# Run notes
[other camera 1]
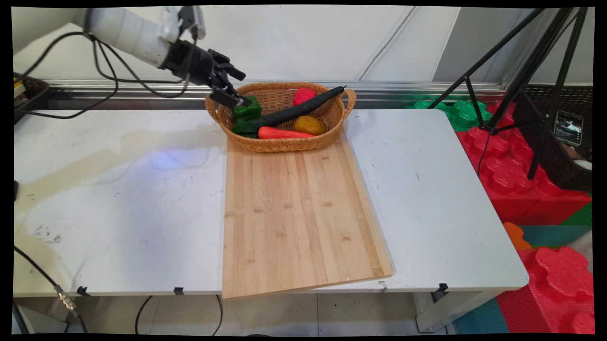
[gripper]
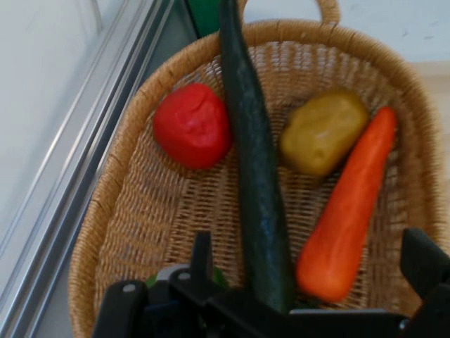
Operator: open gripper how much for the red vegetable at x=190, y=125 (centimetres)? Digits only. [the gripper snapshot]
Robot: 6.8
